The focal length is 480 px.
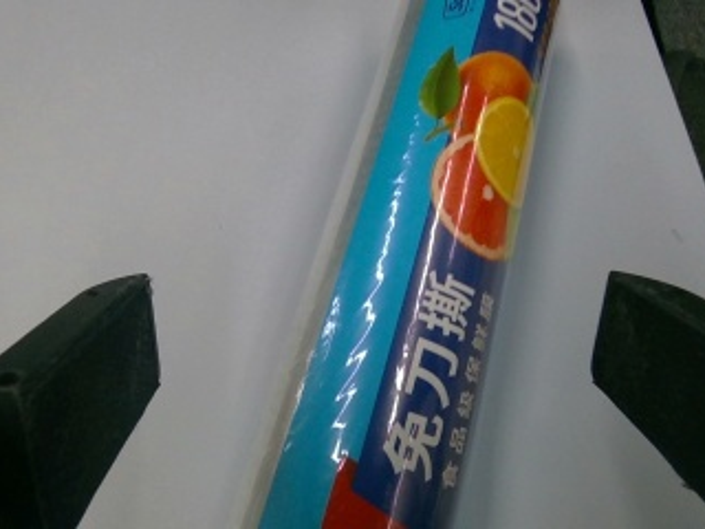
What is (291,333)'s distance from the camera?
0.602 feet

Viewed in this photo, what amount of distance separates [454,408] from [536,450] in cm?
5.2

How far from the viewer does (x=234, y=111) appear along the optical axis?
0.232 m

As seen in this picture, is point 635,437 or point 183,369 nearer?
point 635,437

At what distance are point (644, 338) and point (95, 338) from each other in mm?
90

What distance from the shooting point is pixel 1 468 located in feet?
0.189

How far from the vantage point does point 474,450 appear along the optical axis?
158 millimetres

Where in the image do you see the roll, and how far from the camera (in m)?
(406, 331), 0.123 m

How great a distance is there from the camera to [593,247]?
17.5cm

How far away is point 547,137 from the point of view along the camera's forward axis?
194mm

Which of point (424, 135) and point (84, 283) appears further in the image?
point (84, 283)

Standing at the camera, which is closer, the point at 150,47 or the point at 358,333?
the point at 358,333

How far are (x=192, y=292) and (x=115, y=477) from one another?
7.7cm

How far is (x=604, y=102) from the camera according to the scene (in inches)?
7.69

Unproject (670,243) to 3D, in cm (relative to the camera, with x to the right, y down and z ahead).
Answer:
(10.9, -0.7, 17.1)

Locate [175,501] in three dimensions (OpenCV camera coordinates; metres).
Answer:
(-0.065, 0.086, 0.170)

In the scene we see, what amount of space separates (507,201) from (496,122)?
0.024 m

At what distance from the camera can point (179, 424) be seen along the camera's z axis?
180mm
